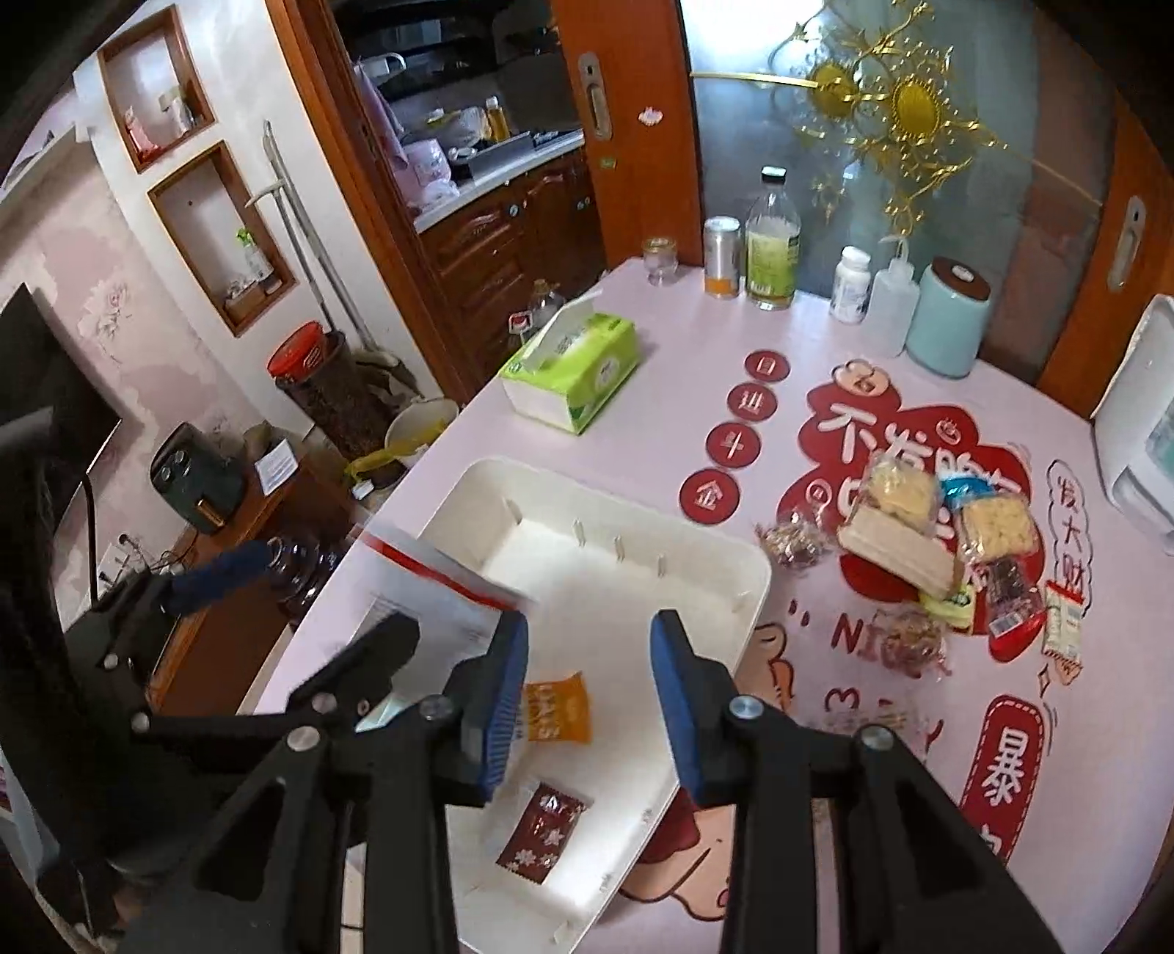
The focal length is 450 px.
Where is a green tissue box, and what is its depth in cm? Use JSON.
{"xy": [573, 371], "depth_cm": 42.9}
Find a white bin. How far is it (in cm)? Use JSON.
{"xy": [602, 507], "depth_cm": 32.9}
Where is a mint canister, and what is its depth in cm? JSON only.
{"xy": [947, 316], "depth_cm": 37.2}
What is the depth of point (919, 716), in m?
0.26
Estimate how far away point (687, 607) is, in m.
0.35
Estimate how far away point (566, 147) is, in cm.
133.0
